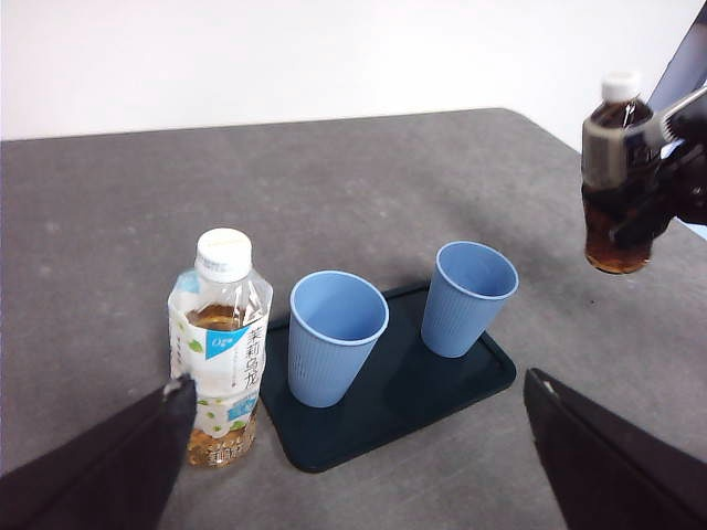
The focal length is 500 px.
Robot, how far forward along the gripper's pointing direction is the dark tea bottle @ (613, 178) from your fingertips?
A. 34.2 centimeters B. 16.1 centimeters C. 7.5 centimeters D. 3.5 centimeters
A

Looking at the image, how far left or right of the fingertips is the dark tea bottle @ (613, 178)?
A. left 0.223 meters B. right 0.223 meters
B

